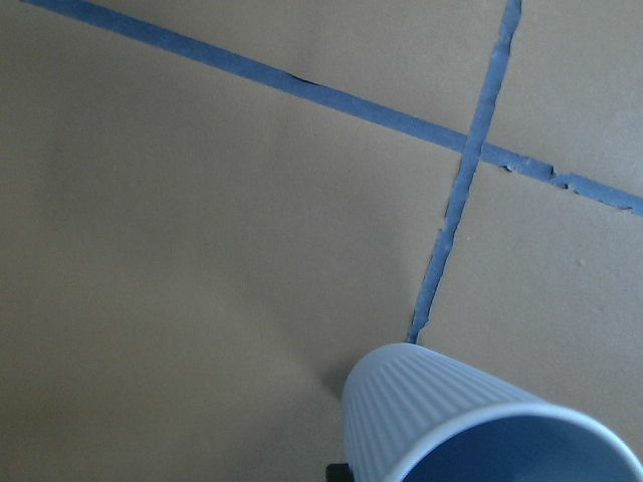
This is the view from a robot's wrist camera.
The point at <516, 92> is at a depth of 250 mm.
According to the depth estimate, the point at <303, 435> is 243 mm from the camera.
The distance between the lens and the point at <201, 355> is 235 mm.
